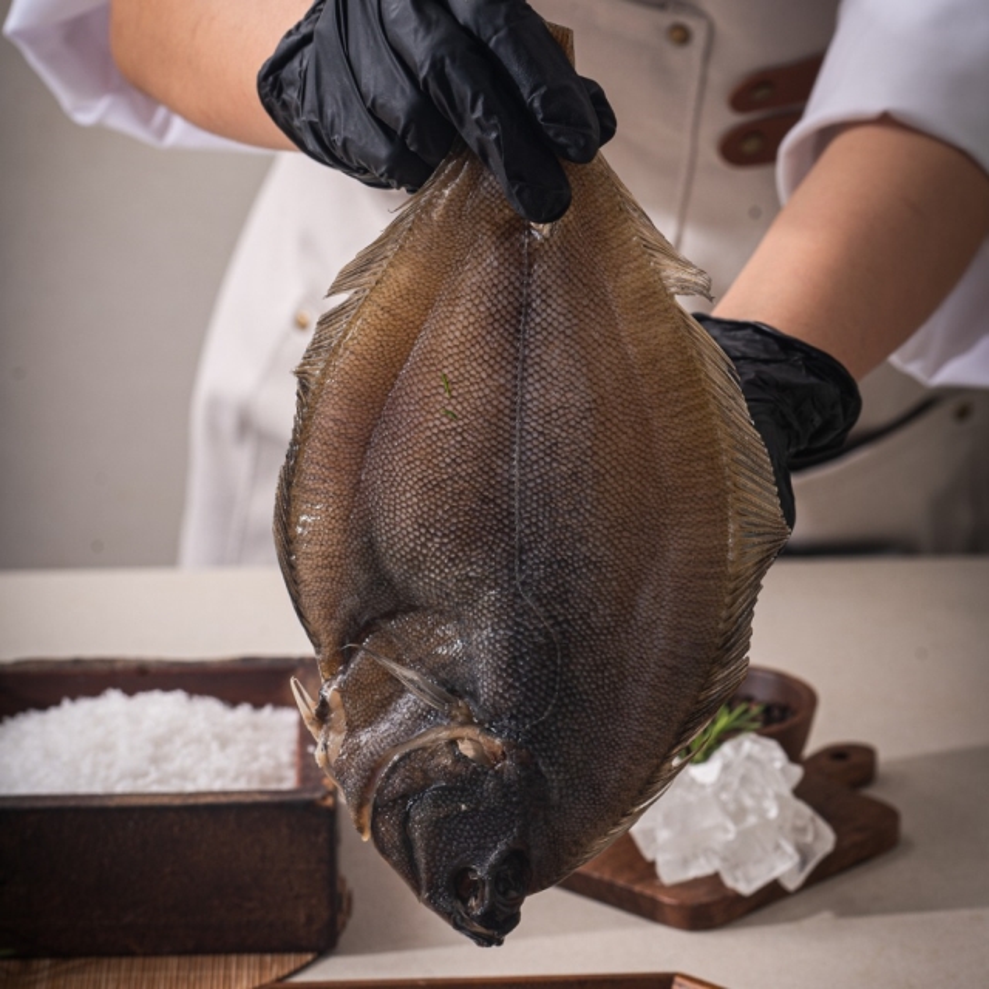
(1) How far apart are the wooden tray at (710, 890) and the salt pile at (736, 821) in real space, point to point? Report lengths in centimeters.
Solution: 3 cm.
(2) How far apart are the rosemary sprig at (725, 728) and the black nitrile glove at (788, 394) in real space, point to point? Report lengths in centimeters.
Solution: 21 cm.
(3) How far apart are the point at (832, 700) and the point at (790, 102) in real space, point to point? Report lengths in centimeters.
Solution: 32 cm.
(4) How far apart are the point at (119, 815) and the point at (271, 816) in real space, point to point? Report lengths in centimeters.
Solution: 6 cm.
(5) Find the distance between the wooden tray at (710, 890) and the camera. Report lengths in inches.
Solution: 31 in.
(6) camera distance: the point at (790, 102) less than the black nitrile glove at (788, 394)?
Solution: No.
